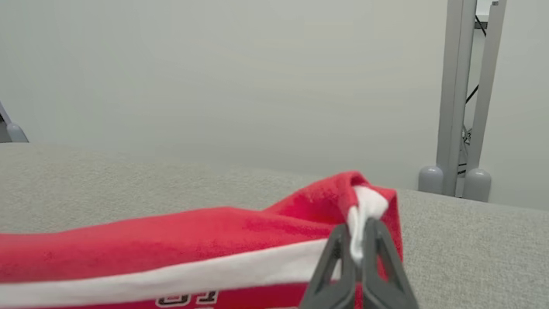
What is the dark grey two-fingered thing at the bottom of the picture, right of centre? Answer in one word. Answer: Gripper
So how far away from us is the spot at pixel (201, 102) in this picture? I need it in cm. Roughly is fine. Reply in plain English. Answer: Its depth is about 73 cm.
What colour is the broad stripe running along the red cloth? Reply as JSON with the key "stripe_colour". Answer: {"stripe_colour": "white"}
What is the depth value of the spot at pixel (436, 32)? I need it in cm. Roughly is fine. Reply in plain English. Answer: The spot at pixel (436, 32) sits about 49 cm away.
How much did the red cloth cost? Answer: Can't tell from the photo.
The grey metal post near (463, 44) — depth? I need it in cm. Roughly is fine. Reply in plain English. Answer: Estimated at 48 cm.
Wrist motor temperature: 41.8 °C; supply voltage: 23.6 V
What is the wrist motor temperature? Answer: The wrist motor temperature is 41.8 °C.
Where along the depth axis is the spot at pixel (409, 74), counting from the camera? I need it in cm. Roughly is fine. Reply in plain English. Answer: The depth is 53 cm.
